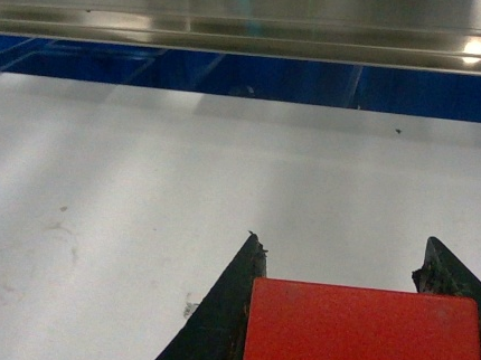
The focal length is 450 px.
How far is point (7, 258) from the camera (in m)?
0.351
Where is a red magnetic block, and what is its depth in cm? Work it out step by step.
Location: (327, 347)
Opposite edges: (246, 343), (479, 343)
Span in the image = 479 - 246 = 233 px
Actual span ≈ 3.7 cm
Depth = focal length * actual span / span in the image = 450 * 3.7 / 233 = 7.1 cm
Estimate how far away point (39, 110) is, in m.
0.496
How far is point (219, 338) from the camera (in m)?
0.066
